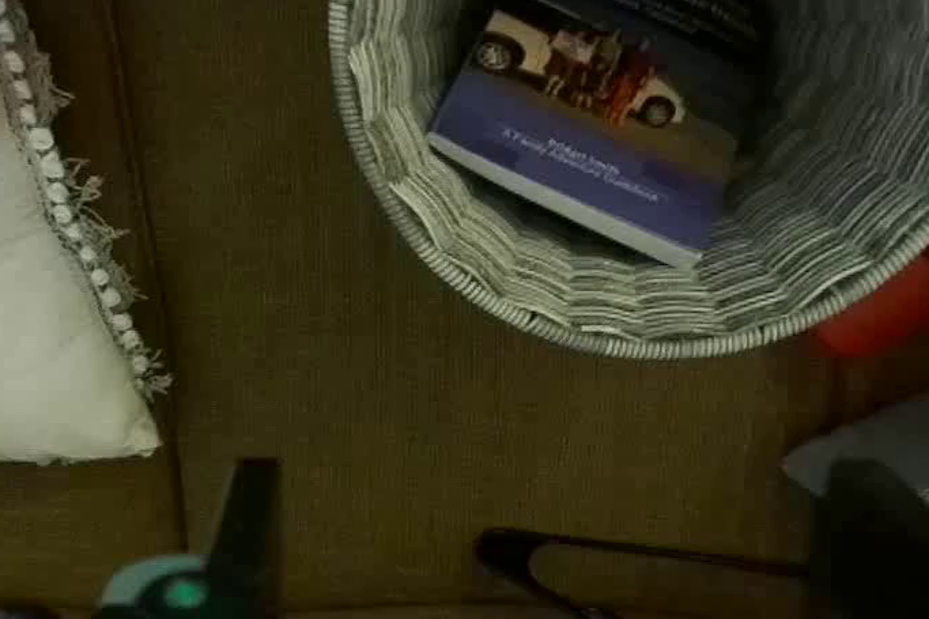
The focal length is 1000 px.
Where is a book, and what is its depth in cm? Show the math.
Location: (597, 106)
Endpoints: (489, 18), (743, 133)
Span in the image = √((743 - 489)² + (133 - 18)²) = 279 px
True span ≈ 17.1 cm
Depth = focal length · true span / span in the image = 1000 · 17.1 / 279 = 61.3 cm
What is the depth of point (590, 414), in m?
0.76
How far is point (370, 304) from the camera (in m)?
0.77
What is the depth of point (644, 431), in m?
0.75
